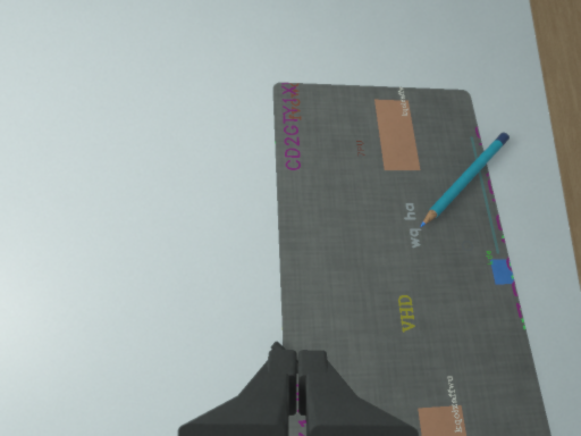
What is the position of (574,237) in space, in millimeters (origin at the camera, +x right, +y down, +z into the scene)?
(991, 69, 1473)

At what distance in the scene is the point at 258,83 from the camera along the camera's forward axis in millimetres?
412

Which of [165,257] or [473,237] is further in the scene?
[473,237]

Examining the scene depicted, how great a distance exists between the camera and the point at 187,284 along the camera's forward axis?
1.100 feet

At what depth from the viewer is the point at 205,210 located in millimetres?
359

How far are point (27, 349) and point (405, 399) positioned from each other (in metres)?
0.282

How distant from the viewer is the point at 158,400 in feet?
0.996

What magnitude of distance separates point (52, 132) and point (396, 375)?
35.2 cm

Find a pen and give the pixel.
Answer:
[465, 177]

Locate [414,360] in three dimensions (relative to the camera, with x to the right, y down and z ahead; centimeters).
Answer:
(9.8, 11.3, 33.5)

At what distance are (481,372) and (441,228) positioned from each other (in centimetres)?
12.3

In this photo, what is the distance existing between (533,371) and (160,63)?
0.428m

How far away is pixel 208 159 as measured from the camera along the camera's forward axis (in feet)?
1.235

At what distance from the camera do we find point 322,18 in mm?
452

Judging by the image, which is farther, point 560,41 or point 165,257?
point 560,41

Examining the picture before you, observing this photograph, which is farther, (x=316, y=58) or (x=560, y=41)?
(x=560, y=41)

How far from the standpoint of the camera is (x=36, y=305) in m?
0.316

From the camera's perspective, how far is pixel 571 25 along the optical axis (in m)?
1.854
